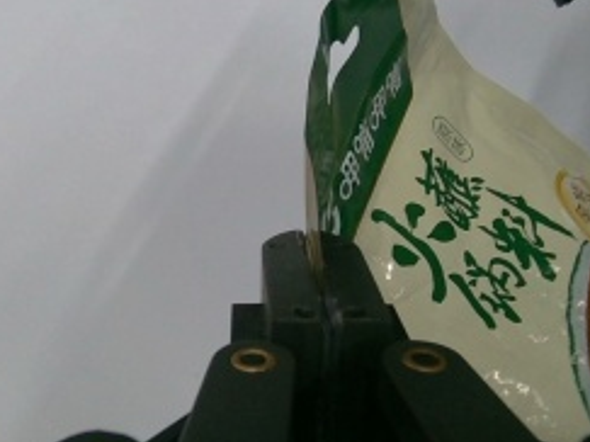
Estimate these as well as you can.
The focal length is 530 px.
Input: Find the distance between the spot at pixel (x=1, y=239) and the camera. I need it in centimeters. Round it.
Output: 21 cm.
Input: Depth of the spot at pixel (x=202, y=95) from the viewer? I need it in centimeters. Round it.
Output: 24 cm.
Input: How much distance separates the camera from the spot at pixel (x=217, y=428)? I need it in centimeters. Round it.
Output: 6 cm.
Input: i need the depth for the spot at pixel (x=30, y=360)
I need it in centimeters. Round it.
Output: 19 cm.
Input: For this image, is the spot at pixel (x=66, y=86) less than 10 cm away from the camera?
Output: No.
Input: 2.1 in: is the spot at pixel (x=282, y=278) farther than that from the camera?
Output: Yes.
